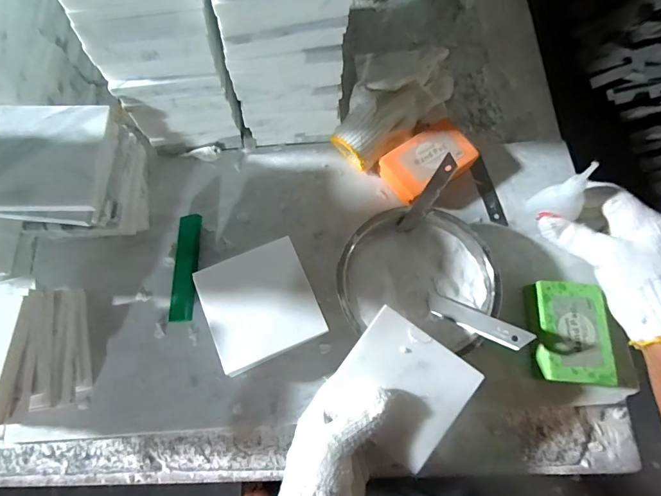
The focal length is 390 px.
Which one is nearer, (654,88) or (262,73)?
(262,73)

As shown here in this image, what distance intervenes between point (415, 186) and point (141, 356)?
0.331m

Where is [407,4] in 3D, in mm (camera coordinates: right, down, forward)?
(105, -334, 549)

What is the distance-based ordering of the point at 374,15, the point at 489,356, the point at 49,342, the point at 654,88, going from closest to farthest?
the point at 49,342
the point at 489,356
the point at 374,15
the point at 654,88

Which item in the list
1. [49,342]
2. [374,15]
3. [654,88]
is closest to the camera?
[49,342]

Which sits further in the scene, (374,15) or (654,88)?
(654,88)

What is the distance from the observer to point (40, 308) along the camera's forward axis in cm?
32.0

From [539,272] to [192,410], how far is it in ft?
1.248

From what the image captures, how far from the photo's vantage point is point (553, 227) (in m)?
0.371

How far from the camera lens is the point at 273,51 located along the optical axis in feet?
1.072

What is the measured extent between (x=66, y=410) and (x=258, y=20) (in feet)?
1.277

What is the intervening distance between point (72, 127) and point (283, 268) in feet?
0.739

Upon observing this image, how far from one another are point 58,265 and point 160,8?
0.285m

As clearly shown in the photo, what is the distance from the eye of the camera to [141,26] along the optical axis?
0.293m

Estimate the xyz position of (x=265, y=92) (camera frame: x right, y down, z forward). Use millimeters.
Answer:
(-63, -149, 376)

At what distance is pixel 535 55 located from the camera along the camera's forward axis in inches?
21.03

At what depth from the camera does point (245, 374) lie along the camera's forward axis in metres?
0.388

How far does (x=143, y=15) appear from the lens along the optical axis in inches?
11.26

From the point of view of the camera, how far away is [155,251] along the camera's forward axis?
426mm

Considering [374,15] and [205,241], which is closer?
[205,241]

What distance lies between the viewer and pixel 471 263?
0.398 meters

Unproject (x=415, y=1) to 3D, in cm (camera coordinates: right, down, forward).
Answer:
(11.6, -34.0, 55.1)

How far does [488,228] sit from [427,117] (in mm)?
143
